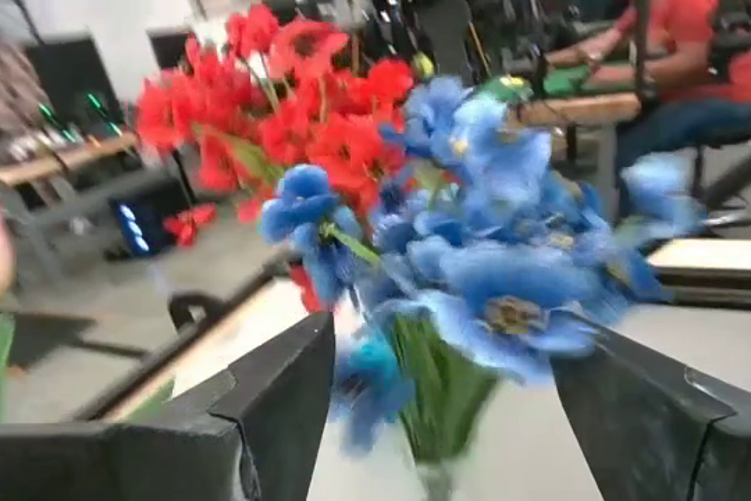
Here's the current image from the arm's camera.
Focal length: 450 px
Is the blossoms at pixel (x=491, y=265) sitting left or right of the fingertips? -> right
